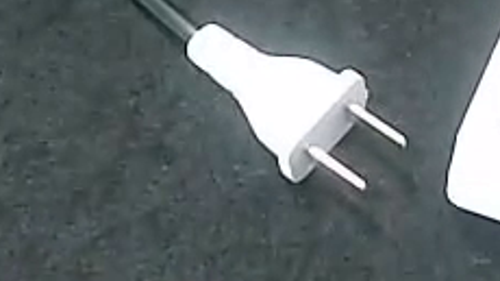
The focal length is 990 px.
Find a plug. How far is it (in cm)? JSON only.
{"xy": [303, 107], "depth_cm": 19.8}
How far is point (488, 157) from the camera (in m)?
0.184
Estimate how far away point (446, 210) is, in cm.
20.3
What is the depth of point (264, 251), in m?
0.200
